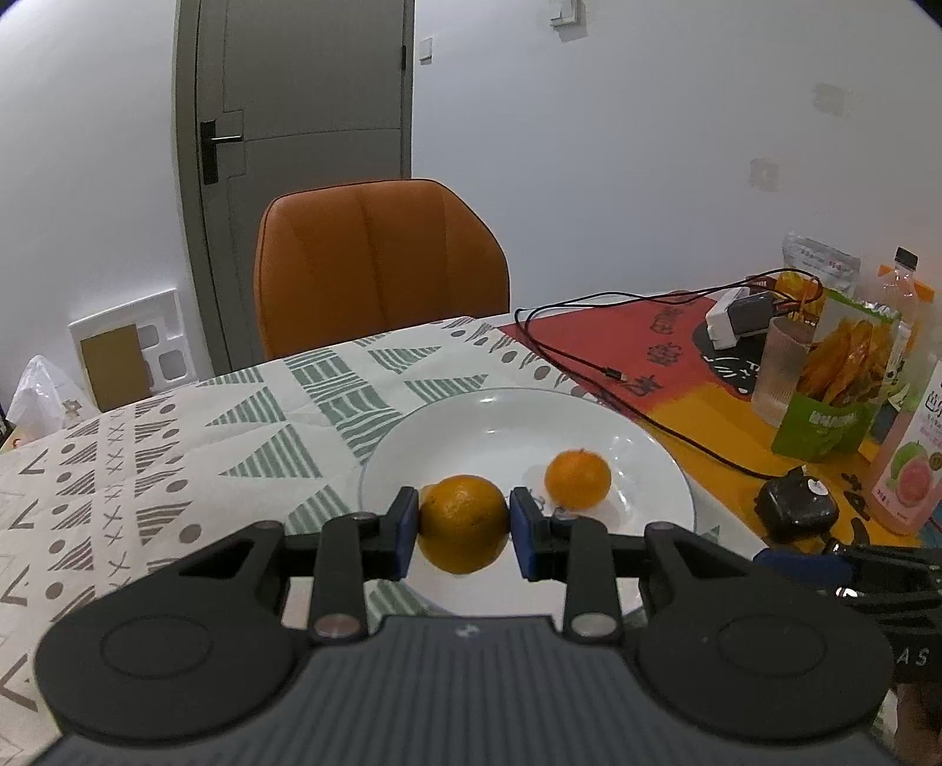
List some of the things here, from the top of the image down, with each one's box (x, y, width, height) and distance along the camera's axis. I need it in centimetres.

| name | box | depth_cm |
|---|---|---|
| gray door | [195, 0, 217, 369] | 118.7 |
| brown leather chair | [254, 180, 255, 179] | 67.5 |
| clear plastic cup | [751, 317, 63, 111] | 33.3 |
| white plate | [359, 388, 336, 237] | 32.4 |
| black power adapter | [755, 467, 83, 76] | 25.2 |

